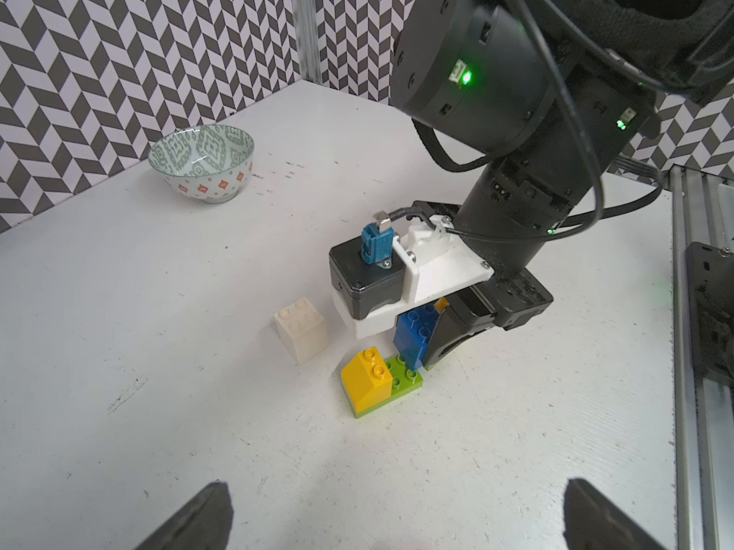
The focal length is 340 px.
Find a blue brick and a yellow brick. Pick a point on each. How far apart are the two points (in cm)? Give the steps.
Blue brick: at (423, 329), depth ~ 26.7 cm
Yellow brick: at (365, 376), depth ~ 26.2 cm
Offset across the image ~ 5.6 cm
Depth offset = 26.7 - 26.2 = 0.5 cm
Total distance = sqrt(offset across the image**2 + depth offset**2) = sqrt(5.6**2 + 0.5**2) = 5.6 cm
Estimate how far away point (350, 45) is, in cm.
70.0
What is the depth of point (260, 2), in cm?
58.5
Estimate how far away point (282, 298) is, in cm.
34.3
